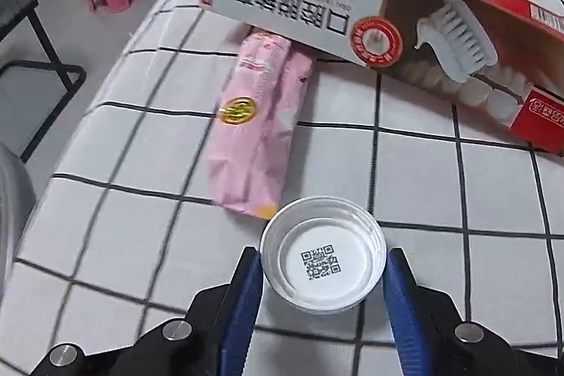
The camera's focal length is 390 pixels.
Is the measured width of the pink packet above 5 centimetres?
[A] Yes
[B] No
[B]
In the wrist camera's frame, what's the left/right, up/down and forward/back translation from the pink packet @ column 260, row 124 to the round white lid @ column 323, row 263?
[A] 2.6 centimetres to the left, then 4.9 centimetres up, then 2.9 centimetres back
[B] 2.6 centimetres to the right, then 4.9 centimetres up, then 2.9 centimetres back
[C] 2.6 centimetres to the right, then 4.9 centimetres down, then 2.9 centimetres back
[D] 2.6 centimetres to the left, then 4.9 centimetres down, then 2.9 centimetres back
[C]
